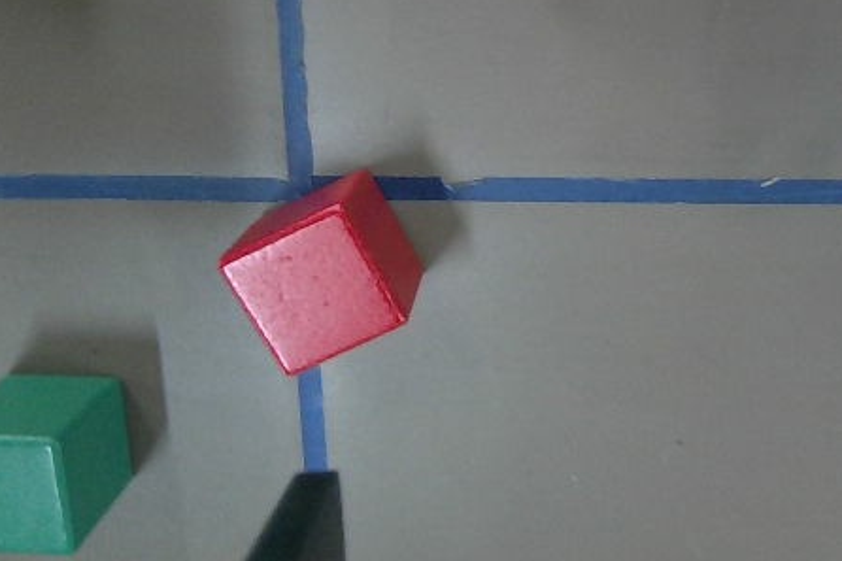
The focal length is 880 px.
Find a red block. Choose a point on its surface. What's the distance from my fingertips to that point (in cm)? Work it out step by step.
Where the fingertips would meet: pixel (602, 486), depth ≈ 16.0 cm
Red block: pixel (327, 272), depth ≈ 29.9 cm
Ahead = object depth - fingertip depth = 29.9 - 16.0 = 13.9 cm
Right of the fingertips ≈ -8.3 cm
Down from the fingertips ≈ -2.3 cm
Straight-line distance = sqrt(ahead^2 + right^2 + down^2) = sqrt(13.9^2 + (-8.3)^2 + (-2.3)^2) = 16.4 cm
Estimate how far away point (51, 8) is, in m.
0.325
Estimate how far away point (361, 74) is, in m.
0.331
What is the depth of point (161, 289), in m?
0.354
